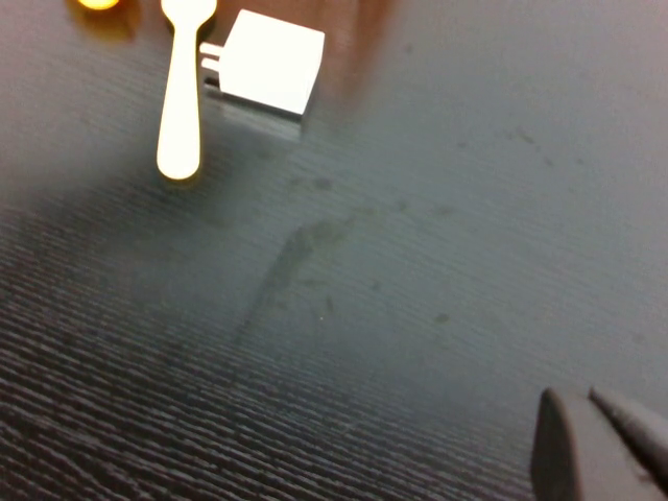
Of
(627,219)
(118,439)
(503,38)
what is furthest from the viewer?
(503,38)

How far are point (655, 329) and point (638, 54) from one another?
0.725ft

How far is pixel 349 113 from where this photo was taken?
40.6cm

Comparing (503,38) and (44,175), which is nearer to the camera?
(44,175)

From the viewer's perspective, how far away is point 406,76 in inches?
16.80

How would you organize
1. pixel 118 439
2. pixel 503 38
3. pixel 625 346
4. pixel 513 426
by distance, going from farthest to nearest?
pixel 503 38 > pixel 625 346 > pixel 513 426 > pixel 118 439

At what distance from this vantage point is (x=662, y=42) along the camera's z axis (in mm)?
481

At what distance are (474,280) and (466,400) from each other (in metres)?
0.071

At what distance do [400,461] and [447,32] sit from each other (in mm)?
298

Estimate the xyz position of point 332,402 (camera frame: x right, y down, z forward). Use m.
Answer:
(0.000, 0.070, 0.322)

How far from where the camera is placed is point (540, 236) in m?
0.386

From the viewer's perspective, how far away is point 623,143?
429 mm

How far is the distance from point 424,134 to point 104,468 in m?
0.267

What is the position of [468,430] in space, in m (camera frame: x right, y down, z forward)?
(0.070, 0.085, 0.326)

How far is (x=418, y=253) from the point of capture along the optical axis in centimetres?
36.8

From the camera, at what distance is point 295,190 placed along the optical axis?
374 mm

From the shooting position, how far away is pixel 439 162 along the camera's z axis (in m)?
0.399

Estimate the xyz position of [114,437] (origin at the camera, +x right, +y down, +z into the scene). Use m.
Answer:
(-0.102, 0.082, 0.300)

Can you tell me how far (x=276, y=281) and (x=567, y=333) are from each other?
0.166m

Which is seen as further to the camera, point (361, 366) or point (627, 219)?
point (627, 219)

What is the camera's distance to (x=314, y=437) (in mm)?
313

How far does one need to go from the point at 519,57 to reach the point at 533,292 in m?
0.183

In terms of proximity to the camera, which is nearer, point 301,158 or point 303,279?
point 303,279
